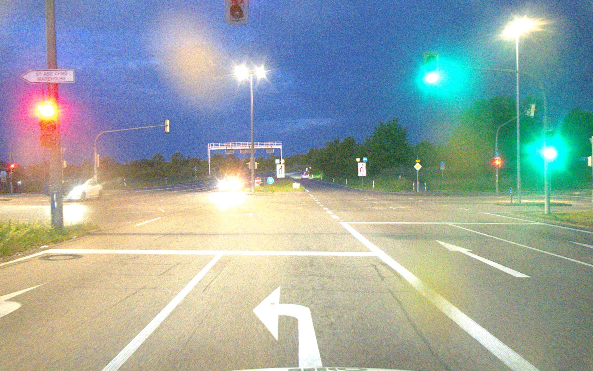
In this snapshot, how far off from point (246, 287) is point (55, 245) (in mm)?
6632

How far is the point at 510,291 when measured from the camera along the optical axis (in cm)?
708

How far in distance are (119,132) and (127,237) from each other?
36501 millimetres

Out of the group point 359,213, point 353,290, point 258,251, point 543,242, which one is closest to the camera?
point 353,290

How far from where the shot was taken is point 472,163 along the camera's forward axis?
6193 centimetres

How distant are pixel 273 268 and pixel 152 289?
2.28 metres

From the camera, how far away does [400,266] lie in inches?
355

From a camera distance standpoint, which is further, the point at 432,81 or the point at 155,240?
the point at 432,81

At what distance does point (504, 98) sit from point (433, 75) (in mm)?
46888

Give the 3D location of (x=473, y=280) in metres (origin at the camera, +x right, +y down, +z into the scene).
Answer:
(2.70, 1.46, 7.80)

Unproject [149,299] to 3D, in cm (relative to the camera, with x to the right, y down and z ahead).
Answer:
(-196, 143, 643)

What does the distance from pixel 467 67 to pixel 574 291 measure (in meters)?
15.8

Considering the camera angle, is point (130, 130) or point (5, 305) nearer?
point (5, 305)

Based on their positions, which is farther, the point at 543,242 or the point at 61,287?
the point at 543,242

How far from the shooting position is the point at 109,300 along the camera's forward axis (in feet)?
20.9

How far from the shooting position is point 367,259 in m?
9.68

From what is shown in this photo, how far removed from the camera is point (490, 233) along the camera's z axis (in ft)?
47.5

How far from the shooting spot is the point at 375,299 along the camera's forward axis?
21.7ft

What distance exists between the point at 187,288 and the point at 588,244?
33.0 ft

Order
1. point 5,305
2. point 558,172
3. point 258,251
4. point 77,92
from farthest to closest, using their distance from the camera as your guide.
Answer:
point 558,172 > point 77,92 > point 258,251 > point 5,305

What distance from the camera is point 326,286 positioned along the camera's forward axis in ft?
23.7

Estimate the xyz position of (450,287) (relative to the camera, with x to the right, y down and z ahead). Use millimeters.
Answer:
(2186, 1466, 7307)

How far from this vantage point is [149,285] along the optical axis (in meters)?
7.28
